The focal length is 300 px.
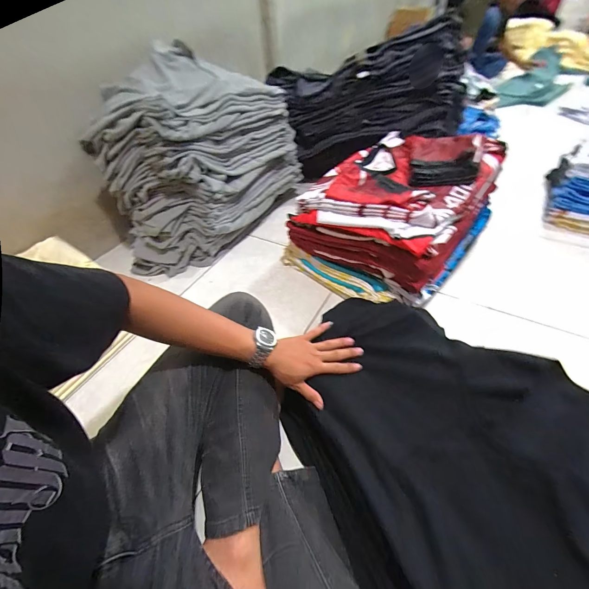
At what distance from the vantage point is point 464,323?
0.81 meters

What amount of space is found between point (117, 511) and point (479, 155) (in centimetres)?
103.4

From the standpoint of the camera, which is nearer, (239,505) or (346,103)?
(239,505)

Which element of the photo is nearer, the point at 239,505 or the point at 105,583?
the point at 105,583

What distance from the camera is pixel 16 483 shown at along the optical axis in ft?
0.77

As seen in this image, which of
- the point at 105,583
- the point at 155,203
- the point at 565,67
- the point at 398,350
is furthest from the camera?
the point at 565,67

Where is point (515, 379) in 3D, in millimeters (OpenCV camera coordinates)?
(335, 129, 462)

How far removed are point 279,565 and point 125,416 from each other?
31.1 cm

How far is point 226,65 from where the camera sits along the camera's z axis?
893 mm

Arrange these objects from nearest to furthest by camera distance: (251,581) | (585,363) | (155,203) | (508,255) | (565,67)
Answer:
(251,581) < (585,363) < (155,203) < (508,255) < (565,67)

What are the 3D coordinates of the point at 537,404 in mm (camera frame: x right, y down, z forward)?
(349, 158, 438)

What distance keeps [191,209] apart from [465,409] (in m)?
0.79

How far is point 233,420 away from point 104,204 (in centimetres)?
74.9

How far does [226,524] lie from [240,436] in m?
0.12

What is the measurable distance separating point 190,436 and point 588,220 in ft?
4.07

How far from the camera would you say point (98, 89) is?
2.468 ft

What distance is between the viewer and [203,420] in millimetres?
490

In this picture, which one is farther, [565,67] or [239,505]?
[565,67]

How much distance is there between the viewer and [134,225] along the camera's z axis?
876mm

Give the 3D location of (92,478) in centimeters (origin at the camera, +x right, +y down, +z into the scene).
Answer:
(-27.8, 25.4, 42.1)

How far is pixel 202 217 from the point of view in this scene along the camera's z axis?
2.839 ft

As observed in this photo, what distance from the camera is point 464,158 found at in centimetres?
80.0

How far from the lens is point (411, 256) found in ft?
2.16
